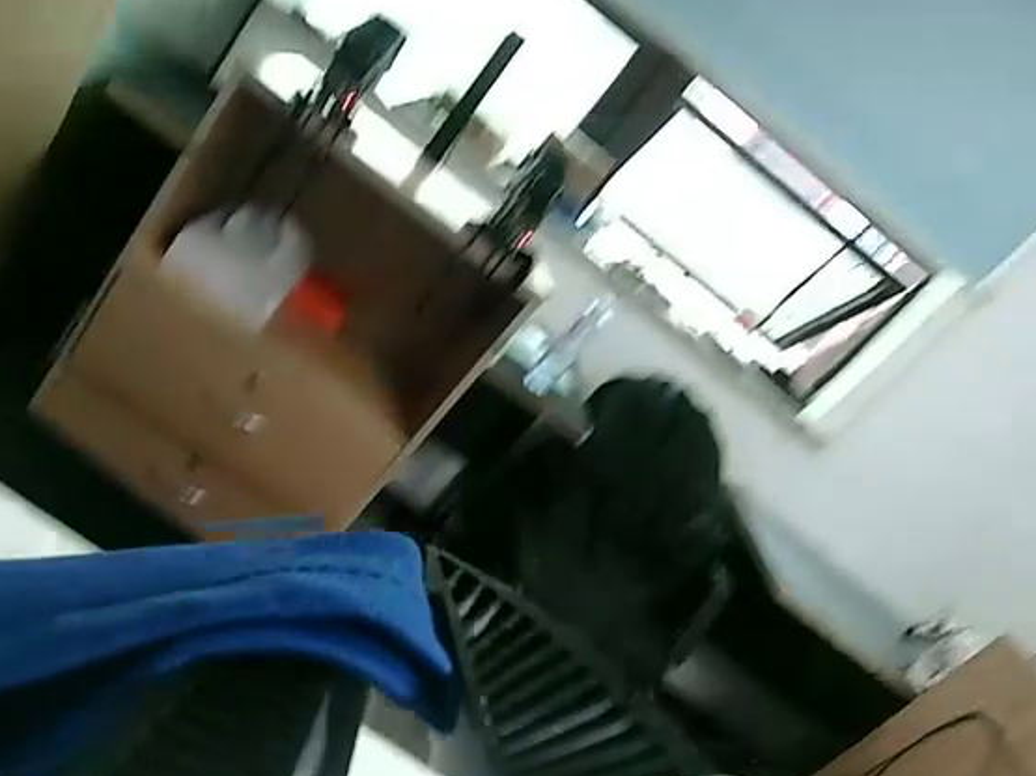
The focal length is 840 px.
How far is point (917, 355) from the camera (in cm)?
244.7
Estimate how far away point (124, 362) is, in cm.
168.3
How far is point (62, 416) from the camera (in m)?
1.761
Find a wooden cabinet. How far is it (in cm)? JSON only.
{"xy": [277, 387], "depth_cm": 164.0}
